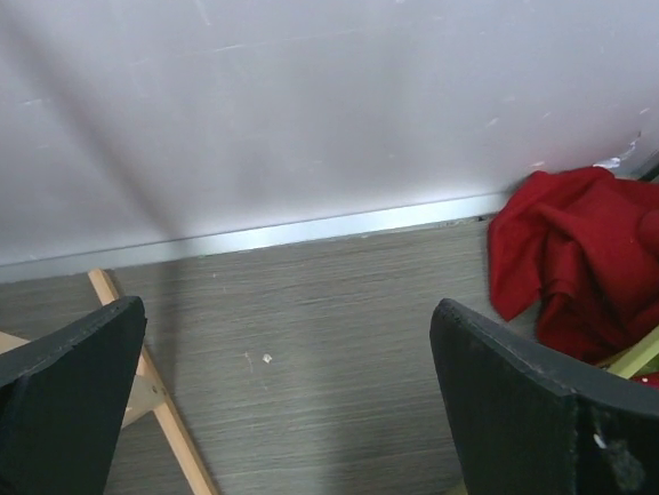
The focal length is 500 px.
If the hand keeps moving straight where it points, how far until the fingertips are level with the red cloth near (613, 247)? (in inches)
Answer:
roughly 6.8 inches
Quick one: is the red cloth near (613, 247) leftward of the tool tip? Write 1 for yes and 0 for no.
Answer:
0
